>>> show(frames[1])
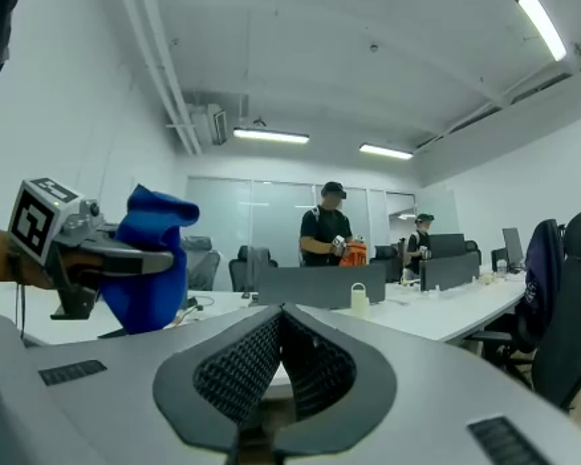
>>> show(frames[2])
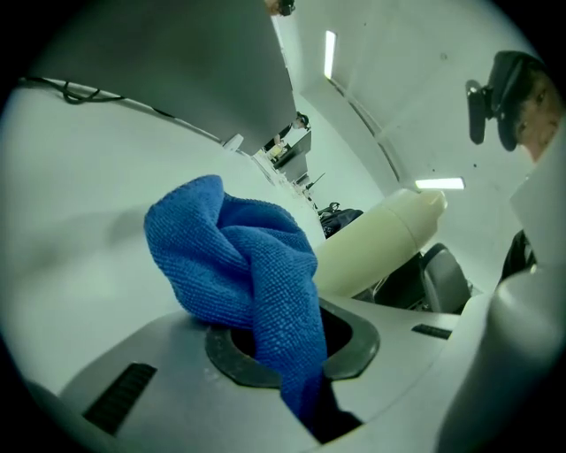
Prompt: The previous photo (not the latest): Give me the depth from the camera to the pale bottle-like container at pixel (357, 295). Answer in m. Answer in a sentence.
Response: The camera sees the pale bottle-like container at pixel (357, 295) at a depth of 0.78 meters.

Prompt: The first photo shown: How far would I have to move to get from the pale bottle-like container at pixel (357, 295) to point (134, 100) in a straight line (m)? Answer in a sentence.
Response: A straight line from the pale bottle-like container at pixel (357, 295) to point (134, 100) would be 2.43 meters long.

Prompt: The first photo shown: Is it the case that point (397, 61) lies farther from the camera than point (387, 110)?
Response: No.

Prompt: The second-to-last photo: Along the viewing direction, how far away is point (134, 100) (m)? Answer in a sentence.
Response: From where the picture was taken, point (134, 100) is about 1.38 meters away.

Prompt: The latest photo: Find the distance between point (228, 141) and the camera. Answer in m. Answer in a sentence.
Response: The camera's distance to point (228, 141) comes out to 0.32 meters.

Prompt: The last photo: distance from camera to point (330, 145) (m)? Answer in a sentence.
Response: From where the picture was taken, point (330, 145) is about 2.90 meters away.

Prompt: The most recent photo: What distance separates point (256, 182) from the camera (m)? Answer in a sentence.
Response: The z-distance from the camera to point (256, 182) is 0.39 meters.

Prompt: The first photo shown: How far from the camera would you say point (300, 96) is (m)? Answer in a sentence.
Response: The z-distance from the camera to point (300, 96) is 2.44 meters.

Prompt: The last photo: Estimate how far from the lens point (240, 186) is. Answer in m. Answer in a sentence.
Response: The camera sees point (240, 186) at a depth of 0.29 meters.

